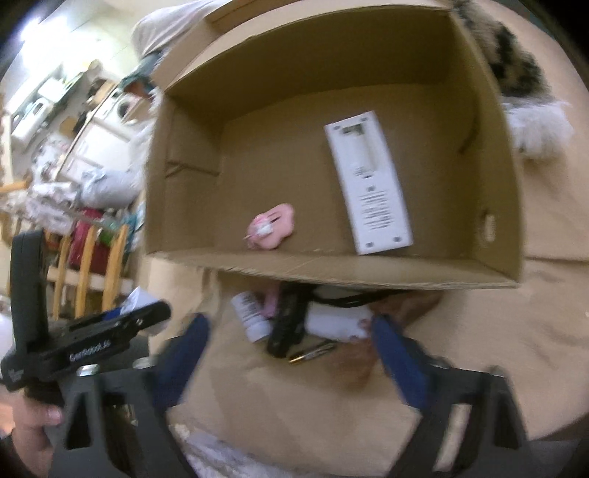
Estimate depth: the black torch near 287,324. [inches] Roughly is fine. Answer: 7 inches.
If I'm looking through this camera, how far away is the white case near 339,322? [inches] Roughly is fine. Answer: 7 inches.
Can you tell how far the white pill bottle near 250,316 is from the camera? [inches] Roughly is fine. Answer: 8 inches.
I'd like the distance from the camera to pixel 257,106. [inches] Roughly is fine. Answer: 9 inches.
